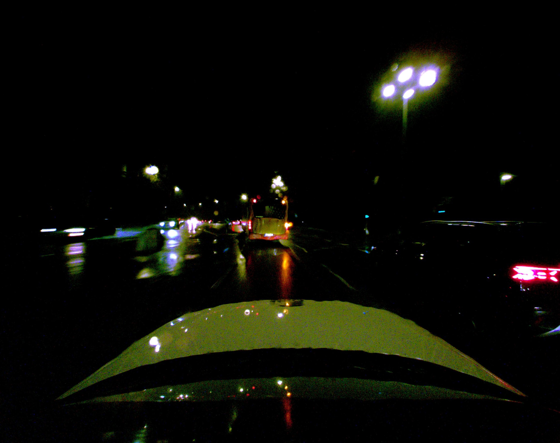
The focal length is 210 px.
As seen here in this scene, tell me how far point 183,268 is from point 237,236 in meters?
12.7

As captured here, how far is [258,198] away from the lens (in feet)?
42.4

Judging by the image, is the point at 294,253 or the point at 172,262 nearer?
the point at 172,262

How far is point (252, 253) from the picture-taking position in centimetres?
1288

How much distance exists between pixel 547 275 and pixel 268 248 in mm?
11420

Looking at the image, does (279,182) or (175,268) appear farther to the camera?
(279,182)

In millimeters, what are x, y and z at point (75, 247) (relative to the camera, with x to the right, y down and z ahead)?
(-10546, 1347, 10590)

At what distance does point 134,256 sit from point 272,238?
713cm

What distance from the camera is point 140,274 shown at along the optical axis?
586 centimetres

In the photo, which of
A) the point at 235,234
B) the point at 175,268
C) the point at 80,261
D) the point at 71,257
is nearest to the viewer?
the point at 175,268

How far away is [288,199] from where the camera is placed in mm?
13364

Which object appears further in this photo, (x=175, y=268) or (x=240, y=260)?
(x=240, y=260)

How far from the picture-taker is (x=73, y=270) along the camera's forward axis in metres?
5.92

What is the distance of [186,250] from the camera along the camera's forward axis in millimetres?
10313

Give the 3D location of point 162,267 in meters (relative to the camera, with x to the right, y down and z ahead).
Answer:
(-3.92, 1.49, 6.79)

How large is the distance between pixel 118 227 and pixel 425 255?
2070cm

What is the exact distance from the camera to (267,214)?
1306 centimetres

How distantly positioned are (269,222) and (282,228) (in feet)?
2.91

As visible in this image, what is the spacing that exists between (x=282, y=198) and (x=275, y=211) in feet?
3.11

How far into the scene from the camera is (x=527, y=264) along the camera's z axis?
2.31 m

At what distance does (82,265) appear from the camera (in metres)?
6.49

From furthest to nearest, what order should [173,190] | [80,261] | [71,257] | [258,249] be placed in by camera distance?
1. [173,190]
2. [258,249]
3. [71,257]
4. [80,261]

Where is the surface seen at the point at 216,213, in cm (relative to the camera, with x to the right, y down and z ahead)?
(-701, -65, 2166)
